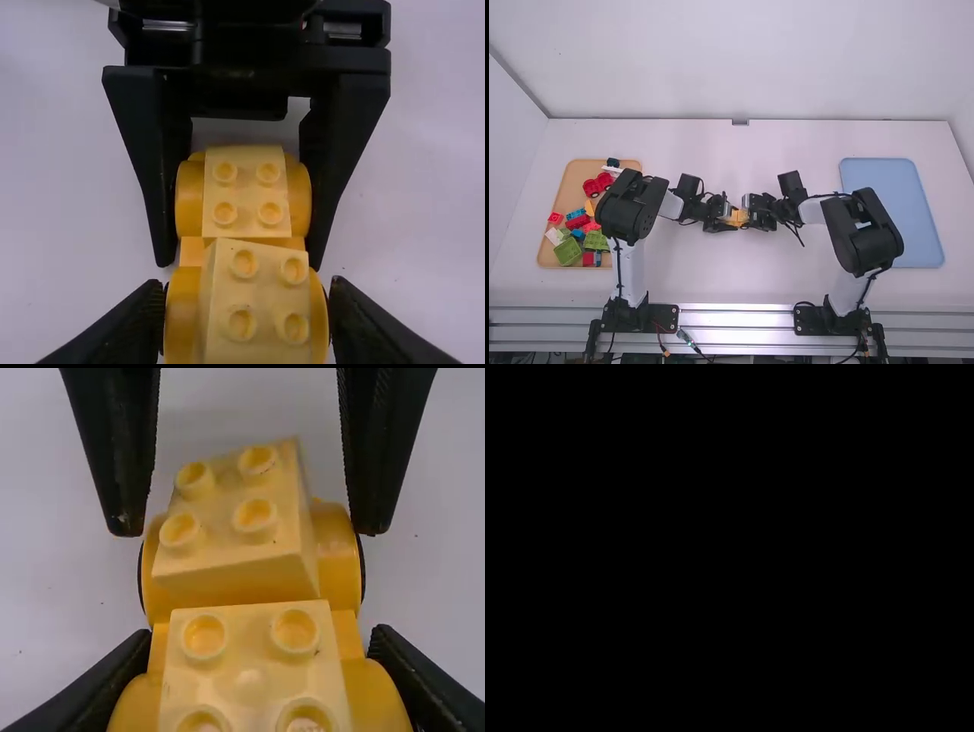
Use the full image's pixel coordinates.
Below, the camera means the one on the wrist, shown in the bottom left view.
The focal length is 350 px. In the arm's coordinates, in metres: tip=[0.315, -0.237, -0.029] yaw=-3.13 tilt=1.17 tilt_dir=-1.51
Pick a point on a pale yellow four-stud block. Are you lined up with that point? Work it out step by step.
Pale yellow four-stud block: at (249, 662)
Spot straight below the gripper: (263, 648)
Gap right in the picture ≈ 0.001 m
Gap up in the picture ≈ -0.015 m
Picture right, in the arm's axes = (cos(yaw), sin(yaw)) = (cos(-3.13), sin(-3.13)) = (-1.000, -0.012)
Picture up, in the arm's axes = (-sin(yaw), cos(yaw)) = (0.012, -1.000)
Move = gap right × picture right + gap up × picture up = 0.001 × (-1.000, -0.012) + (-0.015) × (0.012, -1.000) = (-0.001, 0.015) m
Target = tip + move = (0.315, -0.237) + (-0.001, 0.015) = (0.314, -0.222) m
Distance to move = √((-0.001)² + 0.015²) = 0.015 m
Lined up (within 0.02 m)? 0.015 < 0.02, so yes
